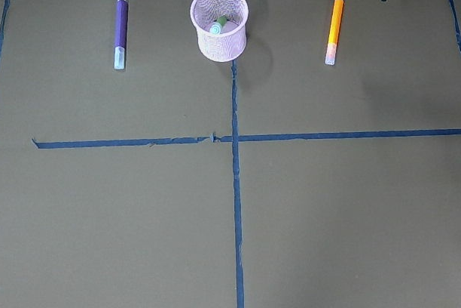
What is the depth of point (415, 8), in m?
0.956
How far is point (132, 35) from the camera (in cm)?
89.9
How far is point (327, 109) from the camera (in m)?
0.863
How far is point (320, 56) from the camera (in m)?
0.898
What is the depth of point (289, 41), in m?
0.908
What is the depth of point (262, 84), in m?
0.877
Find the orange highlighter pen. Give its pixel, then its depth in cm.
(337, 11), 93.1 cm
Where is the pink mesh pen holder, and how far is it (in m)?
(220, 13), 0.901 m
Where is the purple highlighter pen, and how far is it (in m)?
(121, 30), 0.894 m
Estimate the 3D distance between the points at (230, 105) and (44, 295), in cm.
38.3
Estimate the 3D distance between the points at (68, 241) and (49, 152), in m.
0.144
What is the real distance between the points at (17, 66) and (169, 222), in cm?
37.3
